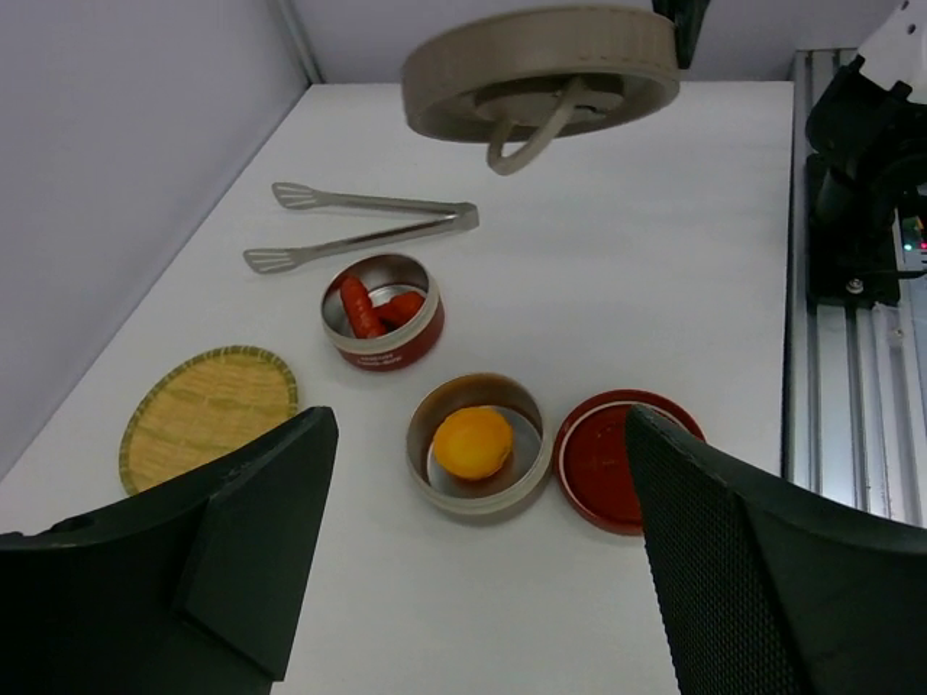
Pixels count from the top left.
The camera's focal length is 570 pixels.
I need to center on the red lid at (590, 456). Shift left or right?
Right
Tell me if the tool tip is pointed at the beige lid at (468, 87) with no more than 23 millimeters of miss. (yes/no)
No
From the fingertips, how far forward (along the gripper axis) is the beige lid at (468, 87)?
118 millimeters
How far would the fingers have to move in a straight line to touch the orange-yellow food at (474, 437)?
309 millimeters
Robot, how far forward along the tool axis is the red lid at (590, 456) from your fingertips?
144 millimeters
